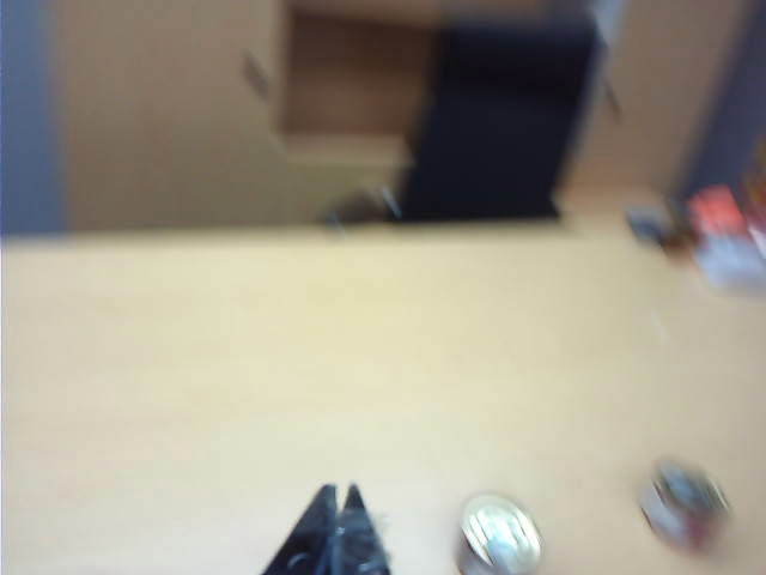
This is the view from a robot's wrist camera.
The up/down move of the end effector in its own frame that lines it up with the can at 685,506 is 28.3 cm down.
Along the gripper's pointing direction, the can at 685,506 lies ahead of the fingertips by 23.5 cm.
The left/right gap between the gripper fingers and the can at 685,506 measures 24.0 cm to the right.
